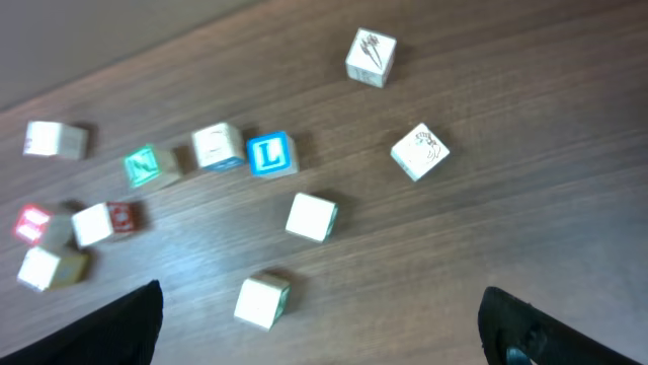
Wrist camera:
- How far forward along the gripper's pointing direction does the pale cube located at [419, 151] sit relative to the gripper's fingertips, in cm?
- Around 16.0 centimetres to go.
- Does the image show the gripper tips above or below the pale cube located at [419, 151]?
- In the image, the gripper tips are below the pale cube located at [419, 151].
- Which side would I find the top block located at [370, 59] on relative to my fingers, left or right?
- For the top block located at [370, 59], it's right.
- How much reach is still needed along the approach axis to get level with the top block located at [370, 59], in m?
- 0.202 metres or so.
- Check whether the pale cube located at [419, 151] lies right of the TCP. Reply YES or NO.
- YES
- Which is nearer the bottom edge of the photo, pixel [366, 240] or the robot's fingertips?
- The robot's fingertips are nearer the bottom of the photo than pixel [366, 240].
